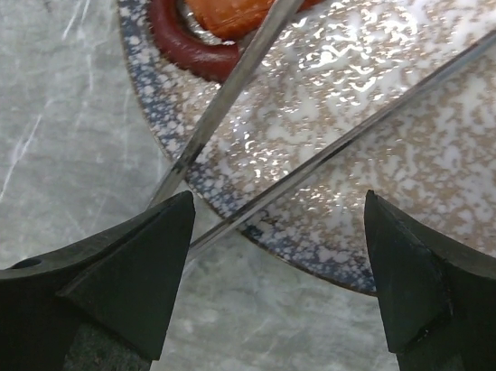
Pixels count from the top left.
(1) Give the horizontal offset in the image from the fingertips to the speckled plate near (491, 131). Report lengths in centimeters. Leave out the unit. Use signs: + is right.
Solution: 8.7
(2) Looking down the gripper's axis, how far ahead of the tips is the speckled plate near (491, 131), in centimeters? Leave out the unit.
Solution: 1.9
(3) how far ahead of the gripper tips is the red sausage near (211, 61) along its axis
Report lengths in centimeters. Leave out the unit.
Solution: 4.8
(4) Is the red sausage near (211, 61) positioned to the left or right of the gripper in this frame?
Solution: left
